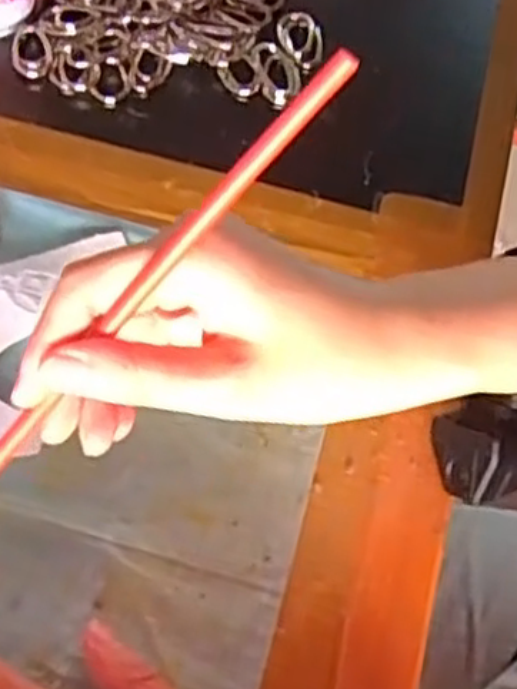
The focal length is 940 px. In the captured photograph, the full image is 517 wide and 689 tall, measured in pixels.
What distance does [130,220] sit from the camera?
431 mm

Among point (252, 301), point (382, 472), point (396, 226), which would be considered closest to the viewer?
point (252, 301)

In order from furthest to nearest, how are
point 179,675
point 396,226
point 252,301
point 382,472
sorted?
point 396,226 → point 382,472 → point 179,675 → point 252,301

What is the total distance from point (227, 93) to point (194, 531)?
0.23 m

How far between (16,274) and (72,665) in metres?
0.16

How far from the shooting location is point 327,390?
11.60 inches

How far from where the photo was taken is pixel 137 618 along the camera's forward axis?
1.157ft

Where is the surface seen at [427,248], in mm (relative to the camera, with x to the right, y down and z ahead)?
(78, -45, 430)

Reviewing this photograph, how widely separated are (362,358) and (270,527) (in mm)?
108

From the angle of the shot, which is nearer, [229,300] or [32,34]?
[229,300]

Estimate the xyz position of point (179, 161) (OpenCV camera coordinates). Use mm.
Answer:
(-39, -89, 448)

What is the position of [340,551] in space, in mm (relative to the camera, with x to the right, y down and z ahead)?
(31, 78, 368)

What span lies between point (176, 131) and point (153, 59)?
0.154ft

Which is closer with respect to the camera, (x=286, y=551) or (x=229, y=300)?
(x=229, y=300)

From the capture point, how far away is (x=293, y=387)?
0.29 m

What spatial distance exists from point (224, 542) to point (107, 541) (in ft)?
0.15

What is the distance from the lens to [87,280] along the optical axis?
0.918ft

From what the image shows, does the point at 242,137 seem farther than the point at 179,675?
Yes

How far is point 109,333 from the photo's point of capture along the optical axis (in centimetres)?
28.2

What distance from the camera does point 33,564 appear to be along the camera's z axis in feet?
1.18

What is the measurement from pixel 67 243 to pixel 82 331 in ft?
0.48

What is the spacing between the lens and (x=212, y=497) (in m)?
0.38

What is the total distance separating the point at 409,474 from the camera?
0.38 metres
